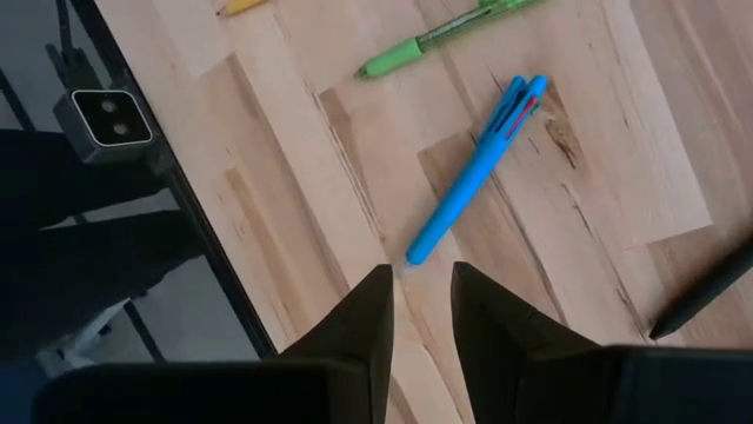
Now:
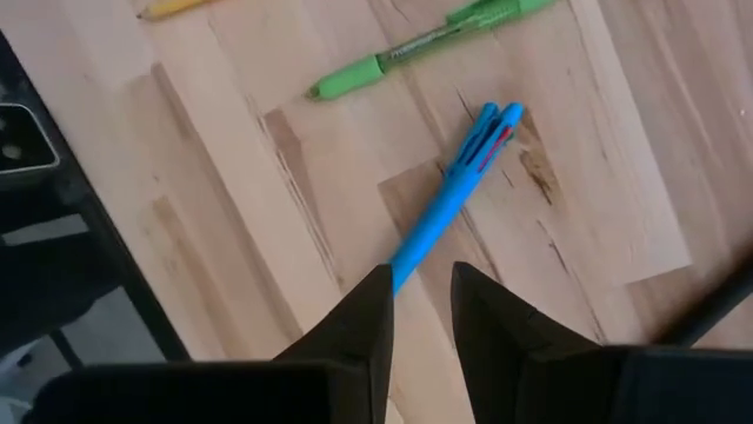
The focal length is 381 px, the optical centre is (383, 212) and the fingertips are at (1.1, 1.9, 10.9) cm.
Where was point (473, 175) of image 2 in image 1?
[501, 142]
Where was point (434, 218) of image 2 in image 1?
[467, 183]
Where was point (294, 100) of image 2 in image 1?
[345, 80]
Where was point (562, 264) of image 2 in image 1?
[586, 224]
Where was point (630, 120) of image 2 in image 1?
[650, 88]
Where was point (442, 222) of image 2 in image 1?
[474, 184]
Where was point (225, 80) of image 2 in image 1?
[287, 65]
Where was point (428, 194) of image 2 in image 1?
[462, 161]
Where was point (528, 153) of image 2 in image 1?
[553, 122]
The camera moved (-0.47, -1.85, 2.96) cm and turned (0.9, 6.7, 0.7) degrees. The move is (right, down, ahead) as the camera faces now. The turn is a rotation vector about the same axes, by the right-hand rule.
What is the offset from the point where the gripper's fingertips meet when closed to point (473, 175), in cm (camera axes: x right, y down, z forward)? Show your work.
Same point in image 1: (501, 142)
Lens distortion: small
With the camera's turn undone = (501, 142) rotated by (-0.9, -6.7, -0.7) degrees = (453, 149)
Shift in y = 149 - 175 = -26 px
Pixels from centre = 149 - 212 = -63 px
Depth = (focal length * move down - pixels from centre * move ahead) / shift = (381 * (-1.85) - (-63) * 2.96) / (-26) = (-704.85 - (-186.48)) / (-26) = -518.37 / (-26) = 19.9 cm
Right of the camera = (x - centre x) * depth / focal length = (473 - 383) * 19.9 / 381 = 4.7 cm
Down from the camera = (y - centre y) * depth / focal length = (175 - 212) * 19.9 / 381 = -1.9 cm
Offset = (right, down, depth) - fingertips = (4.7, -1.9, 19.9) - (1.1, 1.9, 10.9) = (3.6, -3.8, 9.0) cm
Between the fingers? no
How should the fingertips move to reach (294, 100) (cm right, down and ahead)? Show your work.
Same point in image 1: (345, 80)
Lens distortion: small
With the camera's turn undone = (345, 80) rotated by (-0.9, -6.7, -0.7) degrees = (298, 85)
Shift in y = 85 - 100 = -15 px
Pixels from centre = 85 - 212 = -127 px
Depth = (focal length * move down - pixels from centre * move ahead) / shift = (381 * (-1.85) - (-127) * 2.96) / (-15) = (-704.85 - (-375.92)) / (-15) = -328.93 / (-15) = 21.9 cm
Right of the camera = (x - centre x) * depth / focal length = (294 - 383) * 21.9 / 381 = -5.1 cm
Down from the camera = (y - centre y) * depth / focal length = (100 - 212) * 21.9 / 381 = -6.4 cm
Offset = (right, down, depth) - fingertips = (-5.1, -6.4, 21.9) - (1.1, 1.9, 10.9) = (-6.2, -8.3, 11.0) cm
Between the fingers? no
